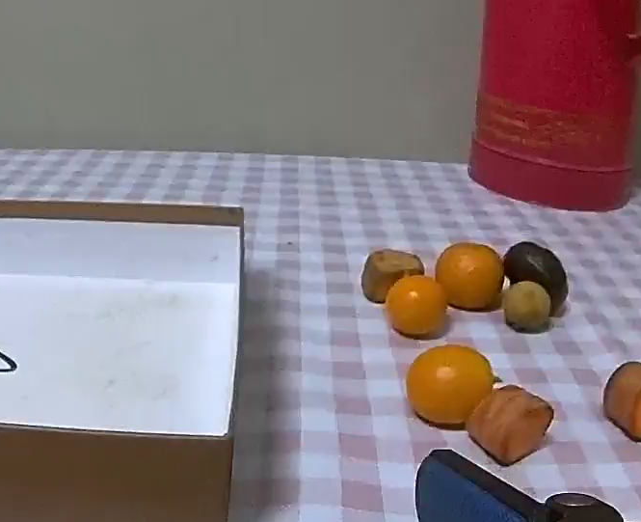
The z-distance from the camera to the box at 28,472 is 19.5 cm.
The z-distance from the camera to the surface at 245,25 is 65.7 cm.
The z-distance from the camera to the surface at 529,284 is 36.5 cm.
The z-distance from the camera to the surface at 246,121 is 69.0 cm.
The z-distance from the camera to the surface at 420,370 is 28.4 cm.
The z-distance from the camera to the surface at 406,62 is 67.3 cm.
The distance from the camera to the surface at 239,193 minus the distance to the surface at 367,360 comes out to 22.0 cm.
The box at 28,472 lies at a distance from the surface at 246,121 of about 53.4 cm.
